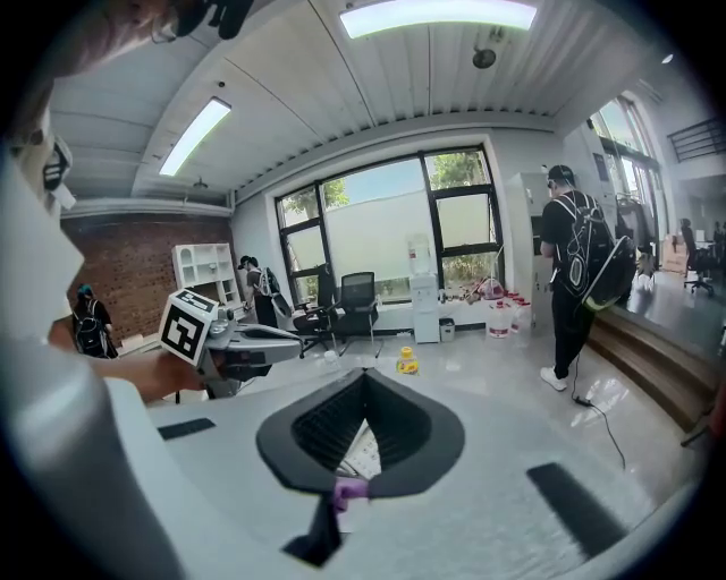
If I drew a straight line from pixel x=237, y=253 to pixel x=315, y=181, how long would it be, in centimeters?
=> My estimate is 216.8 cm.
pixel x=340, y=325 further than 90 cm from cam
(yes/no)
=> Yes
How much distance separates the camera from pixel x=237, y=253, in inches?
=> The depth is 119.5 in.
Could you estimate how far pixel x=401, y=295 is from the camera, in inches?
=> I'd say 105.7 in.
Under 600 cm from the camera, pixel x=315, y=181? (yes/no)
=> Yes
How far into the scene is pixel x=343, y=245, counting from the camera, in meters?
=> That's 2.749 m.
